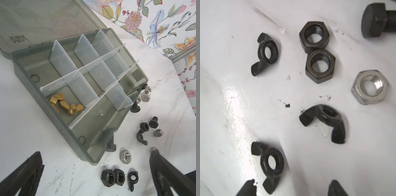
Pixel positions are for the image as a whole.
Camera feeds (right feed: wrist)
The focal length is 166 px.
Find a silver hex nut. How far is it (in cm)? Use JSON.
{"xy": [371, 87], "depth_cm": 13.8}
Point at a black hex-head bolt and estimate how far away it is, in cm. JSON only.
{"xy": [390, 22], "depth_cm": 13.0}
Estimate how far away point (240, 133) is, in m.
0.149
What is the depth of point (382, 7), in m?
0.125
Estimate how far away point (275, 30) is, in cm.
16.3
